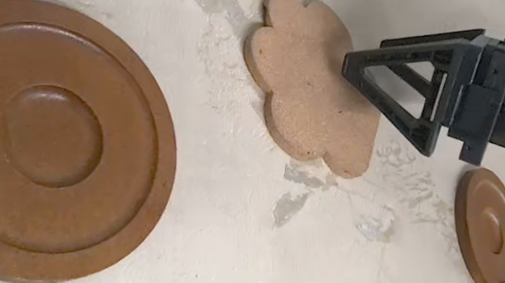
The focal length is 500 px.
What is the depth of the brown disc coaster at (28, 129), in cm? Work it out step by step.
Actual size ~ 10.7 cm
Opposite edges: (29, 0), (29, 281)
Apparent size = 281 - 0 = 281 px
Depth = focal length * actual size / apparent size = 500 * 10.7 / 281 = 19.0 cm
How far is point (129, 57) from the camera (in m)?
0.234
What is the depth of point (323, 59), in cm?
34.4
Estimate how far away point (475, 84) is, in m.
0.291
